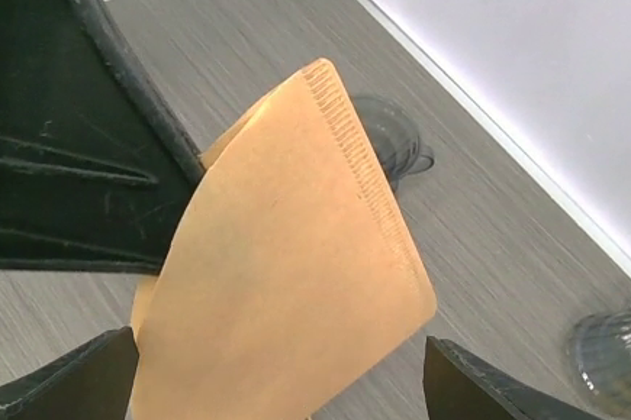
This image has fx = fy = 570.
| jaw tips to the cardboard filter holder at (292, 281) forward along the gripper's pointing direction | 2.0cm. |
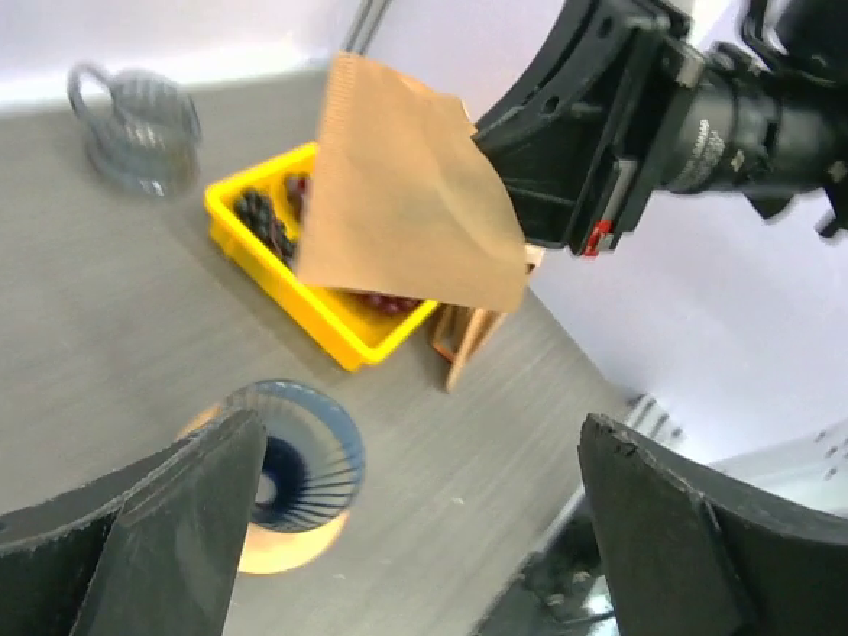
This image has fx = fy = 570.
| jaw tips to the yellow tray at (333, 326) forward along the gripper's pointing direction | 30.4cm. |
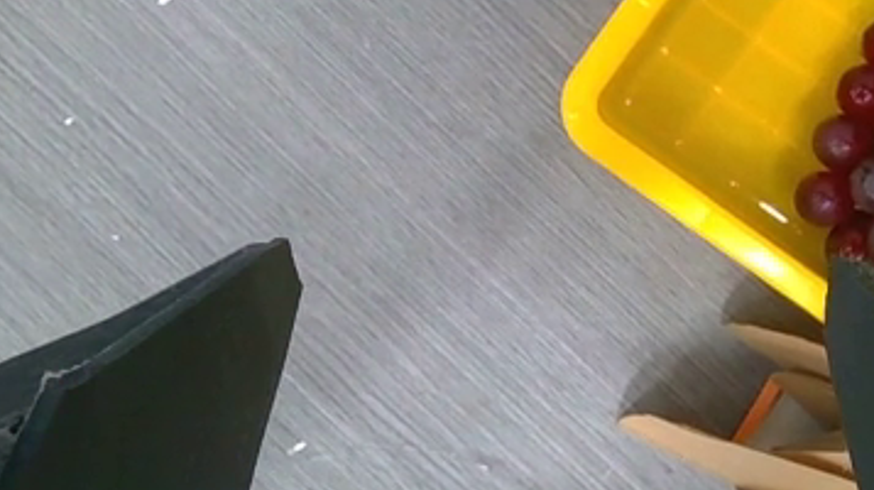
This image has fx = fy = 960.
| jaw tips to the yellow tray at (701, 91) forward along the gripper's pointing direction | 17.9cm. |
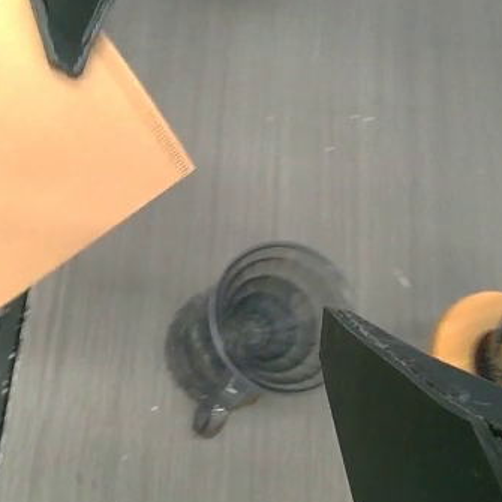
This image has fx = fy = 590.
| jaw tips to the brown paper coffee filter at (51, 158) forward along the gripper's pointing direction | 10.7cm. |
